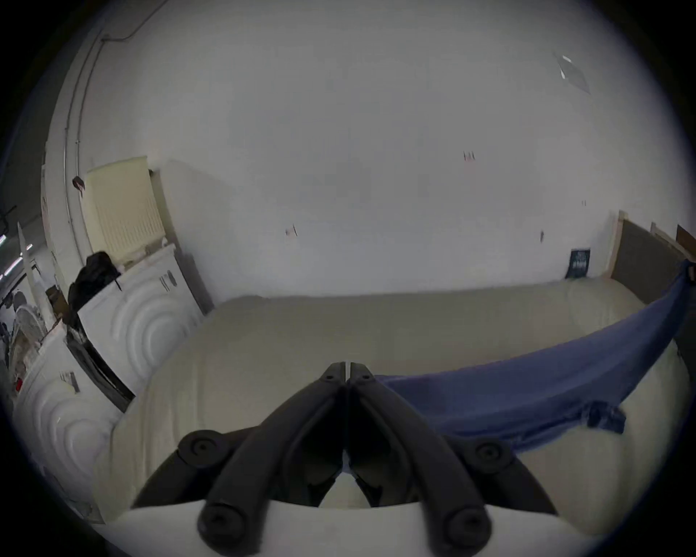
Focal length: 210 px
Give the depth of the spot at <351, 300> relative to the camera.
28.7 in, roughly.
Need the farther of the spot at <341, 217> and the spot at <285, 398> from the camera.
It would be the spot at <341, 217>.
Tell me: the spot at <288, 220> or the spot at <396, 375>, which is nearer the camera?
The spot at <396, 375> is the nearer one.
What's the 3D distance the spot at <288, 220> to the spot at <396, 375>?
Estimated: 23.6 in.
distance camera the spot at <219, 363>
The depth is 19.7 in.
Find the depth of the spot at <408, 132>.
Around 19.4 in.
